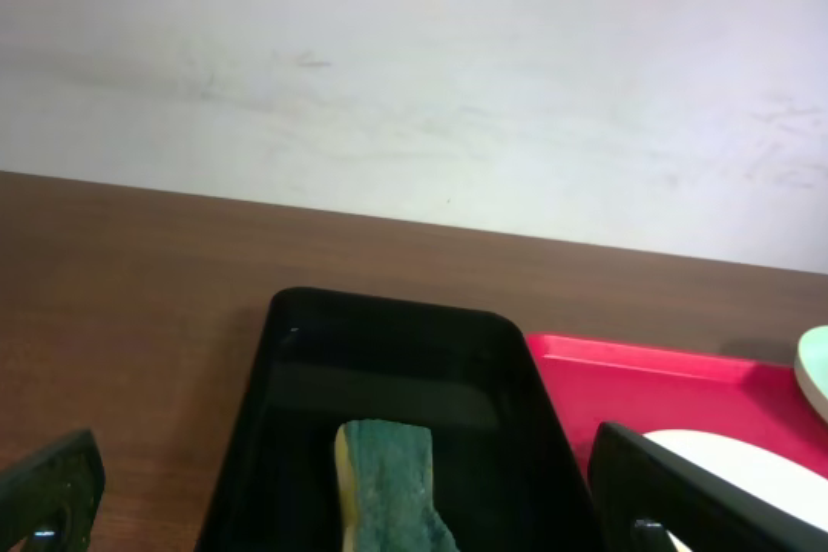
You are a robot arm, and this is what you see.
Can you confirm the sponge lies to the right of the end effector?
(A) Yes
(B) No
(A) Yes

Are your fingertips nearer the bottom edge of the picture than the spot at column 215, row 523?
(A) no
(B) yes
(A) no

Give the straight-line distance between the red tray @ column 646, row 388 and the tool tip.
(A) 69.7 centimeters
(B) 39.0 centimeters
(B) 39.0 centimeters

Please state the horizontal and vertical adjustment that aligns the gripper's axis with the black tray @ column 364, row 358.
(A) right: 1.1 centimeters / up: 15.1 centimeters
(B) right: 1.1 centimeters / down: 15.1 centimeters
(B) right: 1.1 centimeters / down: 15.1 centimeters

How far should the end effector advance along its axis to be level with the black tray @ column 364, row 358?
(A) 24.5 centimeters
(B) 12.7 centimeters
(A) 24.5 centimeters

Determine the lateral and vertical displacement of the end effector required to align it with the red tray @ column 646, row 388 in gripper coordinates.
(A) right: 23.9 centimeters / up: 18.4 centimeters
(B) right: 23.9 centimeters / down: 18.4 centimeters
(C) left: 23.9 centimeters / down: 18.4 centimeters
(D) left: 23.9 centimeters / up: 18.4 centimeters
(B) right: 23.9 centimeters / down: 18.4 centimeters

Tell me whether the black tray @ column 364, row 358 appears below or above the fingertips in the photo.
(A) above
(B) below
(A) above

